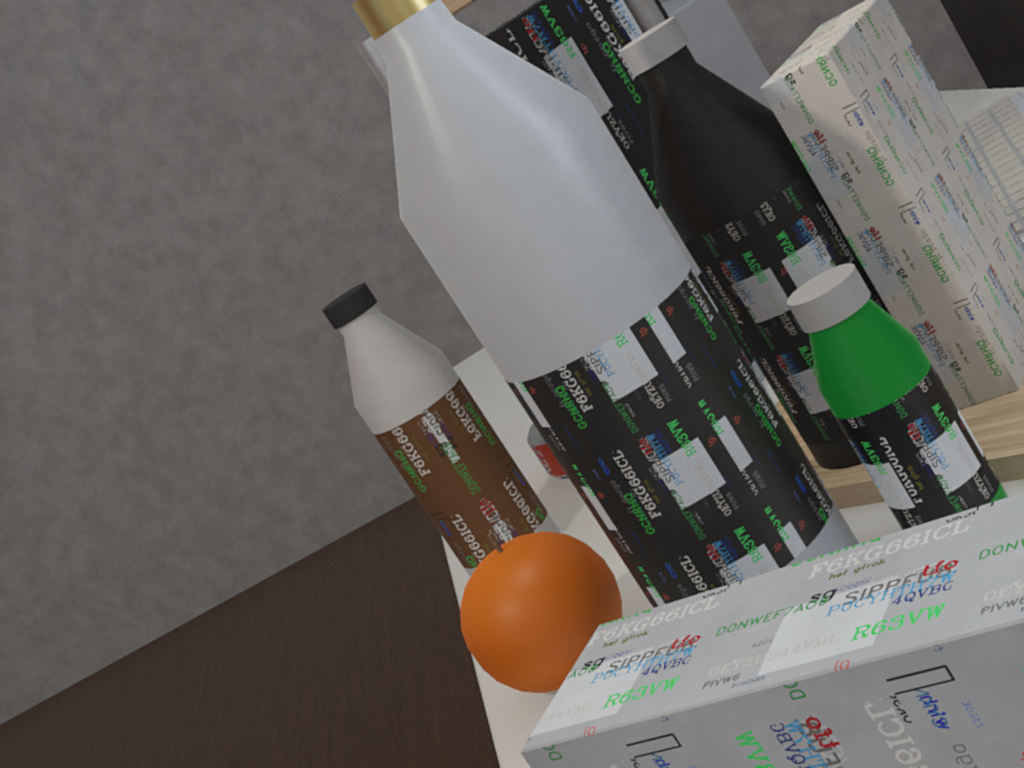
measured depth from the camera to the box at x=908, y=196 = 67.0 cm
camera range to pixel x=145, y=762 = 367.9 cm
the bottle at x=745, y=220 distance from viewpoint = 68.8 cm
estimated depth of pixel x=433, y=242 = 58.4 cm
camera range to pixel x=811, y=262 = 69.3 cm
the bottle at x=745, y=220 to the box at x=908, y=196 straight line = 7.2 cm
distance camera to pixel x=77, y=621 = 475.6 cm
